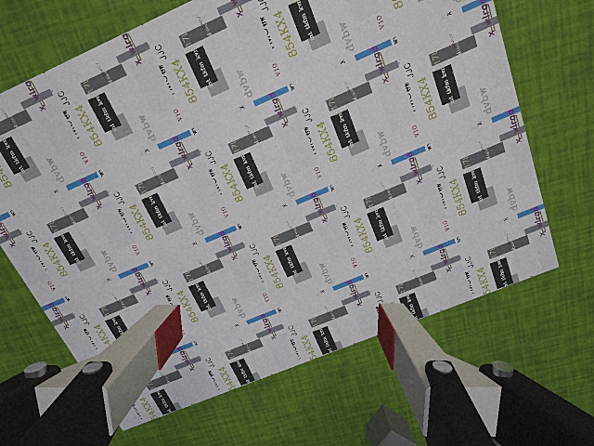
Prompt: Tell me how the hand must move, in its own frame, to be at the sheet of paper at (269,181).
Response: 0.9 centimetres to the left, 5.1 centimetres up and 6.2 centimetres forward

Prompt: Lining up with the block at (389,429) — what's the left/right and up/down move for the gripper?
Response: 6.2 centimetres to the right and 9.8 centimetres down

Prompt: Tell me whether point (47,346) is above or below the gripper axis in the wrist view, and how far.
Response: 5.2 centimetres down

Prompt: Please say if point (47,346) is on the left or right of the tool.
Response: left

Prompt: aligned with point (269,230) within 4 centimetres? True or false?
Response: true

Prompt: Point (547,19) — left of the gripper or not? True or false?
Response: false

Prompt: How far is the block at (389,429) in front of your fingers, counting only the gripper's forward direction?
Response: around 4.9 centimetres

